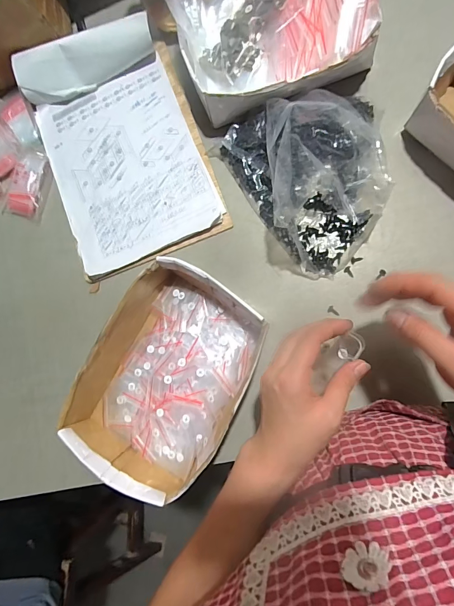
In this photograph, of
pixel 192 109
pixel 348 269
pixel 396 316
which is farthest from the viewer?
pixel 192 109

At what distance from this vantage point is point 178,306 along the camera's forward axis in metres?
0.446

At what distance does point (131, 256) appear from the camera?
470mm

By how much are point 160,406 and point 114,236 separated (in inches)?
9.43

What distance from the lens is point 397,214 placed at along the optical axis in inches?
16.83

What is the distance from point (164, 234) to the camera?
1.535ft

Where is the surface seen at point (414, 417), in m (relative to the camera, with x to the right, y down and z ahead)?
(0.178, 0.108, 0.317)

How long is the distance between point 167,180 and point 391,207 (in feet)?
0.994

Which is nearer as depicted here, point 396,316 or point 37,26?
point 396,316

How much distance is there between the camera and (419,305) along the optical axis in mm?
279

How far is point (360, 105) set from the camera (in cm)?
43.0

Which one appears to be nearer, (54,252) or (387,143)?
(387,143)

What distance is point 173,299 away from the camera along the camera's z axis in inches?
17.66

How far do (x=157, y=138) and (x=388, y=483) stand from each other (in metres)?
0.485

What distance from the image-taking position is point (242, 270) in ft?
1.470

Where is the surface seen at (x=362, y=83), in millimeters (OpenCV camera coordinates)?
(187, -304, 457)

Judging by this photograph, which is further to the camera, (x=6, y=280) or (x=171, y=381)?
(x=6, y=280)

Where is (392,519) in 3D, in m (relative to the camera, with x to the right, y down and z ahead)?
(0.099, 0.129, 0.202)

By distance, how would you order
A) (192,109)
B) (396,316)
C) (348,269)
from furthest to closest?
(192,109) > (348,269) > (396,316)

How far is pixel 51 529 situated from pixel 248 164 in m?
0.808

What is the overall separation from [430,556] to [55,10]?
73.0 cm

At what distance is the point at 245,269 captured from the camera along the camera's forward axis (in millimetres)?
448

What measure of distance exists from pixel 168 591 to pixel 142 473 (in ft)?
0.407
